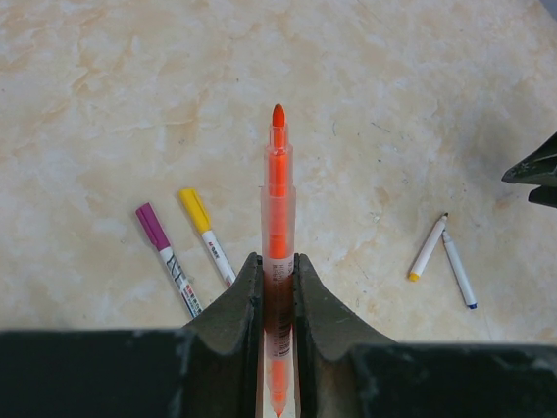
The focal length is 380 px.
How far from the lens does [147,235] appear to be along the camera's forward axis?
309 millimetres

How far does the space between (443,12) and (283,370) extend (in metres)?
0.512

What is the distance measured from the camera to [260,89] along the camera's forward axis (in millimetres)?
381

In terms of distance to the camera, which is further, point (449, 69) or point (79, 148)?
point (449, 69)

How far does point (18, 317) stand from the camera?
10.82 inches

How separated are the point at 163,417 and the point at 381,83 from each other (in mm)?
444

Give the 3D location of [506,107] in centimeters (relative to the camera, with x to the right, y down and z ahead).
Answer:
(28.6, -12.7, 47.8)

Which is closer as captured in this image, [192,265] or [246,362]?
[246,362]

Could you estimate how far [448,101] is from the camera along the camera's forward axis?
0.452 metres

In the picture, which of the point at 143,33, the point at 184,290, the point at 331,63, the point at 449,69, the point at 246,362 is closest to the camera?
the point at 246,362

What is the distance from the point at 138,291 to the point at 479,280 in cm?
33.8

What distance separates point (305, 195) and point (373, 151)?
0.094 m

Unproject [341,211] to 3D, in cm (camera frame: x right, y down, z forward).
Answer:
(6.1, 0.3, 37.4)

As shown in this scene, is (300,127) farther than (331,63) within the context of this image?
No

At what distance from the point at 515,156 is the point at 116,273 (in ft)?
1.509

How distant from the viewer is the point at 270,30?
0.403m

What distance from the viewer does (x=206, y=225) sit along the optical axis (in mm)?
323

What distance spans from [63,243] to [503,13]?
0.604 metres

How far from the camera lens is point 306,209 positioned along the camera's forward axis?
1.193 feet

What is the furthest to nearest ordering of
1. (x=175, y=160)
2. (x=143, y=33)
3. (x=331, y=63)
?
(x=331, y=63), (x=143, y=33), (x=175, y=160)

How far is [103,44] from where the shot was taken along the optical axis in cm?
34.6

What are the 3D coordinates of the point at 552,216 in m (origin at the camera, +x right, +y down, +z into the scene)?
(0.329, 0.009, 0.455)

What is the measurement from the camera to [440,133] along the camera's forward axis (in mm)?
436
